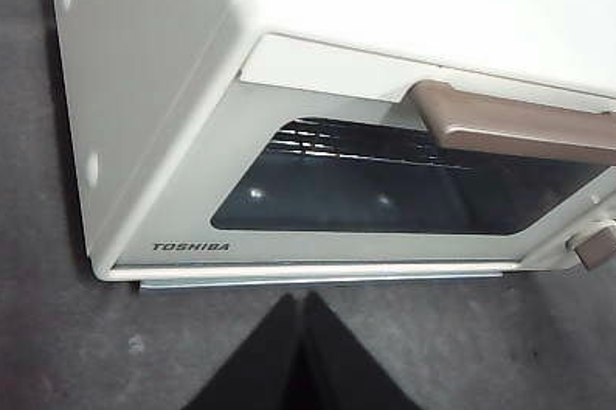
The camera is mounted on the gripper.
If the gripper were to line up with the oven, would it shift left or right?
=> Right, judging by the image.
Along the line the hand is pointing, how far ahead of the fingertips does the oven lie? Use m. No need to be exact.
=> 0.17 m more.
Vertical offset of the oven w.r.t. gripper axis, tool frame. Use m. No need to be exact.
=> 0.03 m up relative to the gripper axis.
